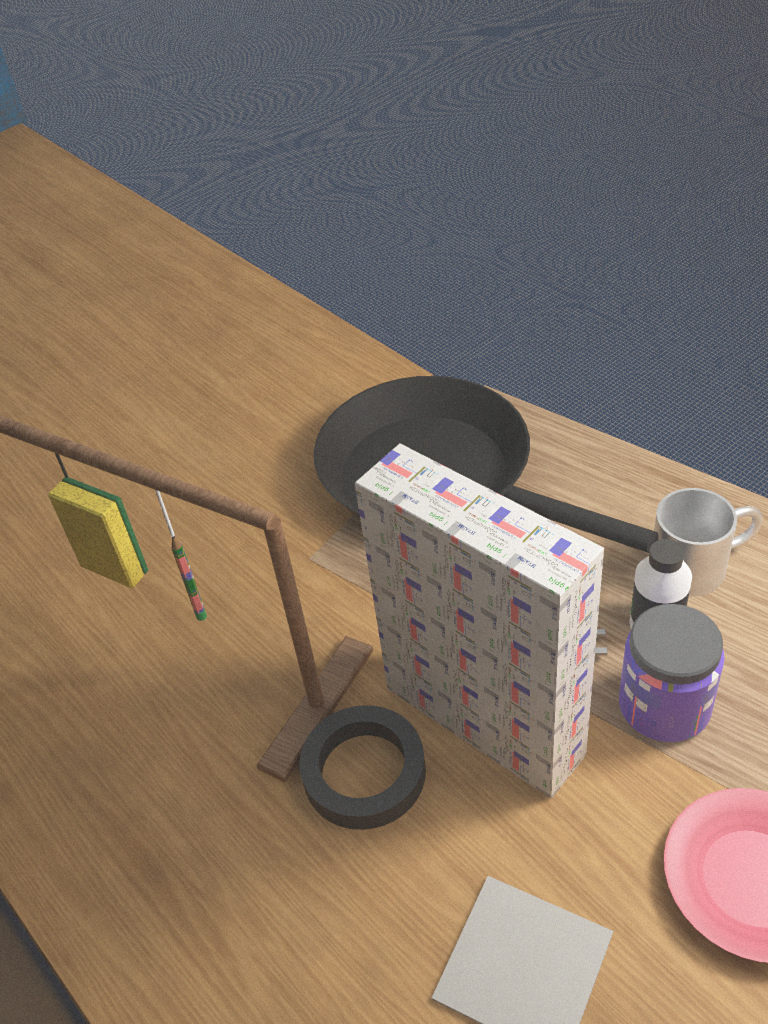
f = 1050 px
- What is the depth separation between the jar at <671, 672> and pixel <527, 447>, the farther of the two in centimetres?
- 28.3 cm
- Need depth of the pencil at <188, 579> from the camera. I need it in centimetres.
- 94.1 cm
- Need depth of the sponge at <99, 531> from the camera. I need it in centimetres.
- 91.3 cm
- depth from camera for the mug at <704, 525>
I need it in centimetres.
- 106.7 cm
- whether pixel <559, 628> is farther from the viewer than pixel <74, 407>
- nope
- Measure the straight-line distance from pixel <559, 628> to the mug at <704, 525>. I need it in centimetres.
- 39.4 cm
